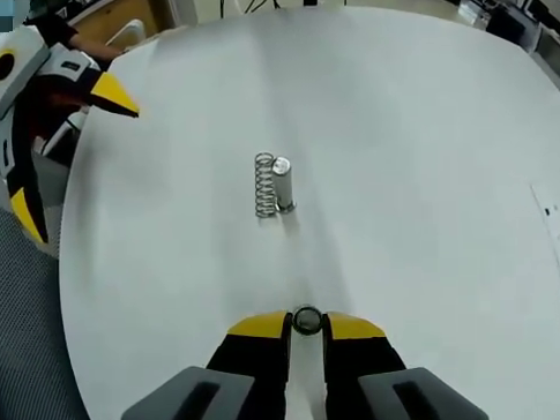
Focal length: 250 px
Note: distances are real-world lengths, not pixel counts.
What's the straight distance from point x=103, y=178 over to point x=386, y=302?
About 11.9 inches.

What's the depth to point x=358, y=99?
About 9.3 inches.

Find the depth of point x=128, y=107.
About 5.6 inches.

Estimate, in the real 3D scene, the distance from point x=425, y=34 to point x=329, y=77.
About 11.3 inches.

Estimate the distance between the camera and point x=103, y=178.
About 8.7 inches.

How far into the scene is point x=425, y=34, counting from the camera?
About 12.3 inches.

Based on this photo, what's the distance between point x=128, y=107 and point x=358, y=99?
About 8.8 inches.

